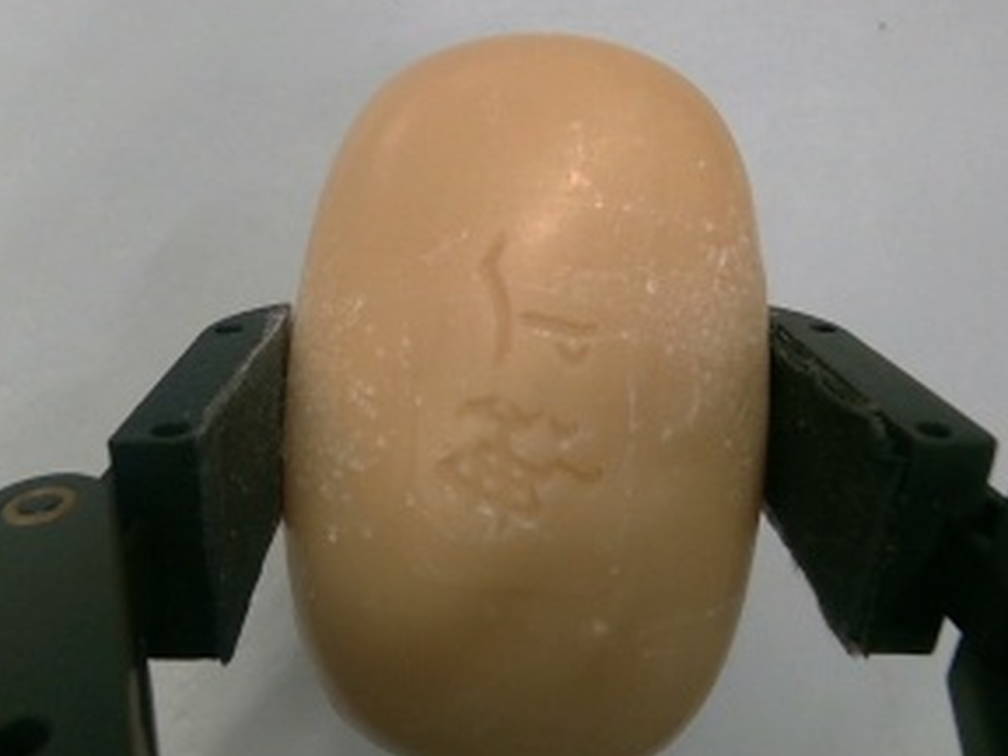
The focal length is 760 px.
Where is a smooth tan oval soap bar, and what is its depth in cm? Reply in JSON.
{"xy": [526, 369], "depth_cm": 8.0}
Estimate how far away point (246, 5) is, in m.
0.16
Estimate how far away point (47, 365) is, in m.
0.15
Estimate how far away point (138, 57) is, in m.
0.16
